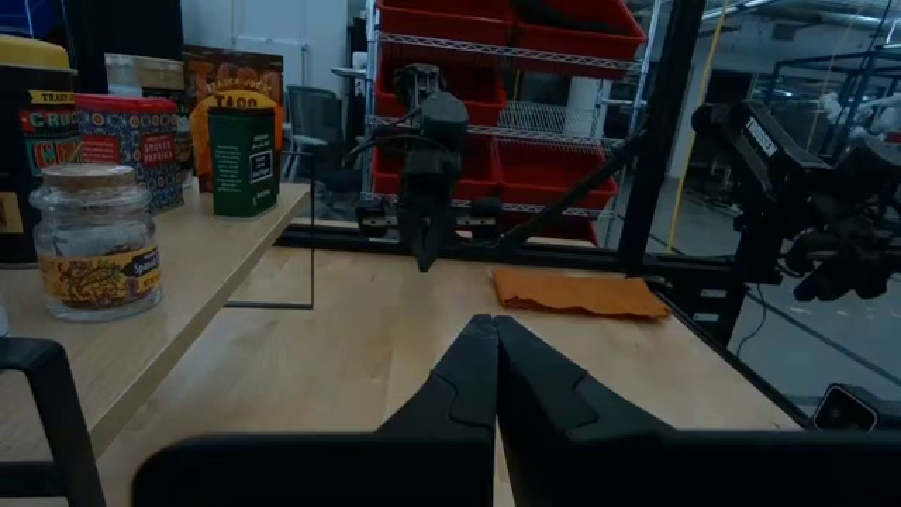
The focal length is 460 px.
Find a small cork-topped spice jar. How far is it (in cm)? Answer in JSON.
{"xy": [99, 255], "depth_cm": 18.8}
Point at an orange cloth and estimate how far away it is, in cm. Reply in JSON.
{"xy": [530, 289], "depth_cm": 65.7}
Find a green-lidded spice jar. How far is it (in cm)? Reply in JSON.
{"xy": [242, 131], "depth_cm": 33.2}
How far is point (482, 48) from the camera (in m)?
1.628
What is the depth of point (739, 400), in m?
0.454
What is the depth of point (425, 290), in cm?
63.8
